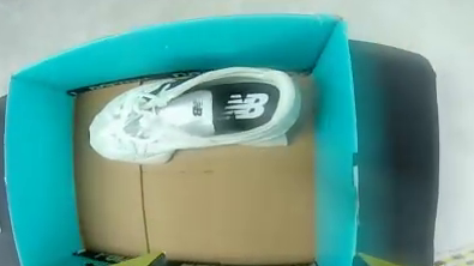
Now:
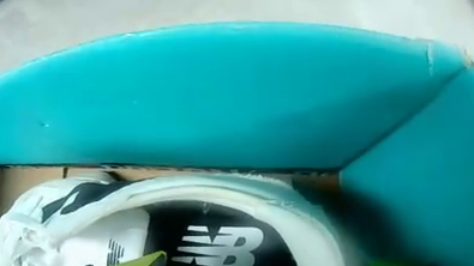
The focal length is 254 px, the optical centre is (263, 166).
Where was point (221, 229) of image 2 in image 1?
[247, 95]
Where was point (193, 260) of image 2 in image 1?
[233, 112]
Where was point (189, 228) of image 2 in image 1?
[231, 96]
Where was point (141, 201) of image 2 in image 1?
[215, 77]
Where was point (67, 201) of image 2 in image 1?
[165, 87]
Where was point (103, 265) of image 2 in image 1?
[190, 112]
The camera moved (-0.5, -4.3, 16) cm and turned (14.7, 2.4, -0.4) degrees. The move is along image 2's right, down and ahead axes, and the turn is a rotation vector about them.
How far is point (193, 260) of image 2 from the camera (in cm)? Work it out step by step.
Same point in image 1: (233, 112)
Lens distortion: too large to triangulate
Depth ~ 13.7 cm
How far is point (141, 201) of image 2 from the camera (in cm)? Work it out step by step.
Same point in image 1: (215, 77)
Lens distortion: too large to triangulate
Depth ~ 10.3 cm
